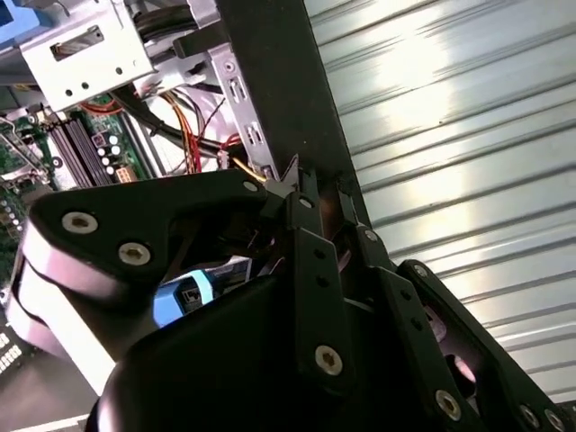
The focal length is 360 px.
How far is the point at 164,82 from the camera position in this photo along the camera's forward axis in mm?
277

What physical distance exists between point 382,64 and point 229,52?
0.196m

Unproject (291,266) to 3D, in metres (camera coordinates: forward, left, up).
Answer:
(0.087, -0.001, -0.013)

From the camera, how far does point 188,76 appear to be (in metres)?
0.275

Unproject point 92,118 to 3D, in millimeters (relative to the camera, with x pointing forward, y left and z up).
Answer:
(333, 183, 90)

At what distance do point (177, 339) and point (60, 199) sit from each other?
0.126 ft

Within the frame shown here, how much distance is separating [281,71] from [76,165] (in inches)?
10.72

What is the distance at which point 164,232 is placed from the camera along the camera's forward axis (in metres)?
0.079

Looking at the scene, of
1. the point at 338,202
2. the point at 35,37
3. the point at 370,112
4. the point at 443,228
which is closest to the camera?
the point at 338,202

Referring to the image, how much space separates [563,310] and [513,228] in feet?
0.396

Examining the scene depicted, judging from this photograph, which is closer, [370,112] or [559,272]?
[370,112]

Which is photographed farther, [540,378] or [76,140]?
[540,378]

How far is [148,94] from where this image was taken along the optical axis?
0.281 metres

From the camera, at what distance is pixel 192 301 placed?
23.1 cm

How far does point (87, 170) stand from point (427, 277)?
33.8 centimetres

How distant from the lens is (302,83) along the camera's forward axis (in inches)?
6.38

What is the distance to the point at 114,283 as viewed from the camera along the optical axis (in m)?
0.065

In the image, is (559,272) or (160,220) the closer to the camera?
(160,220)

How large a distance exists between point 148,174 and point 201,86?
0.102 meters

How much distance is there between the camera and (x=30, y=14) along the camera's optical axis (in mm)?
162

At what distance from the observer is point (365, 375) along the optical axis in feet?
0.241

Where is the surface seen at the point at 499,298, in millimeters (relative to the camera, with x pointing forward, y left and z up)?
(388, -234, -93)

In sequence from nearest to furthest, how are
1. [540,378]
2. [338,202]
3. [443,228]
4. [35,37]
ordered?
[338,202] < [35,37] < [443,228] < [540,378]
